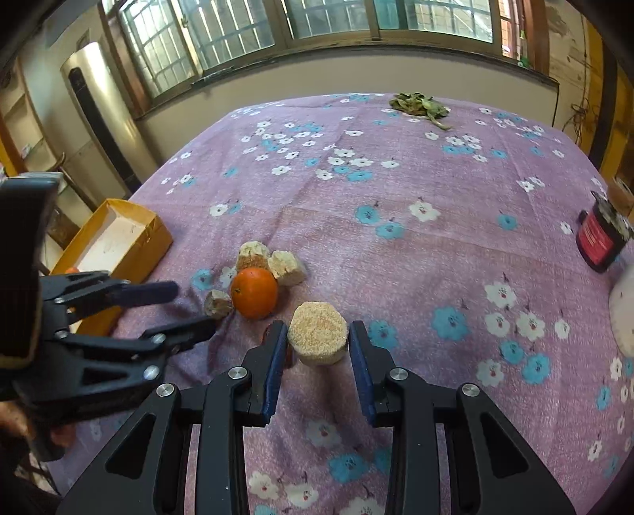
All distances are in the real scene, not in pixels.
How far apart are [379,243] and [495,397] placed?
0.14 m

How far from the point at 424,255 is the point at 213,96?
1.56 metres

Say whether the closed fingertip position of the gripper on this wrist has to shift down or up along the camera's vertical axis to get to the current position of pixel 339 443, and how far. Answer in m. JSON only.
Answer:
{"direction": "down", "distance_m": 0.064}

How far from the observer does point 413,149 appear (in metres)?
0.27

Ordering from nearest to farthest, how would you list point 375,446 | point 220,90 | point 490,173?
1. point 375,446
2. point 490,173
3. point 220,90

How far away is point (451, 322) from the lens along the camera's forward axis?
0.14 meters

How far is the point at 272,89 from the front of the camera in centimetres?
103.8

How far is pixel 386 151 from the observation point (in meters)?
0.28

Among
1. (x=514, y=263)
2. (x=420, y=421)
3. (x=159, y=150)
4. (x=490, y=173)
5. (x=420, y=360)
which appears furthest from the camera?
(x=159, y=150)

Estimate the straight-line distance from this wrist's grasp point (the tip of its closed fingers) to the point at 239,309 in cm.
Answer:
6.0

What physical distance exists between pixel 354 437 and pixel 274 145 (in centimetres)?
37.9

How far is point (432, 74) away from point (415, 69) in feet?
0.26

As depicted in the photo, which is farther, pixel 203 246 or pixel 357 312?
pixel 203 246

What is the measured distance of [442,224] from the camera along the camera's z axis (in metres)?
0.19

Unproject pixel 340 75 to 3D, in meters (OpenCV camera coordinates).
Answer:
(0.118, -0.895, 0.892)

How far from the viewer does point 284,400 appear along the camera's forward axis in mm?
131

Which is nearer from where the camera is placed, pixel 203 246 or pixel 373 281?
pixel 373 281

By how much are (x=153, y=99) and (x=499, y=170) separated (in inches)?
88.63

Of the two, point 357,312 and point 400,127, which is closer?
point 357,312

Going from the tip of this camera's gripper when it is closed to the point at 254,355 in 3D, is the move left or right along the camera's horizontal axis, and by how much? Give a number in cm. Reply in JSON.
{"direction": "left", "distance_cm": 2.5}

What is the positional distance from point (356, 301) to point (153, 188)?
0.44 m

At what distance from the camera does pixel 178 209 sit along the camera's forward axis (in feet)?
0.97

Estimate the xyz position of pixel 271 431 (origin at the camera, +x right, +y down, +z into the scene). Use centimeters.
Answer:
(-2.6, 10.0, 11.9)

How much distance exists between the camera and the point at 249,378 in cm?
7.4

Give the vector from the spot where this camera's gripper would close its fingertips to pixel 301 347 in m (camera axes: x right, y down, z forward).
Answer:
(-0.008, 0.003, -0.018)

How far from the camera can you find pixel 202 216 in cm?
26.9

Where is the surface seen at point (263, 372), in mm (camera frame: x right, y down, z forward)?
(-18, 38, 79)
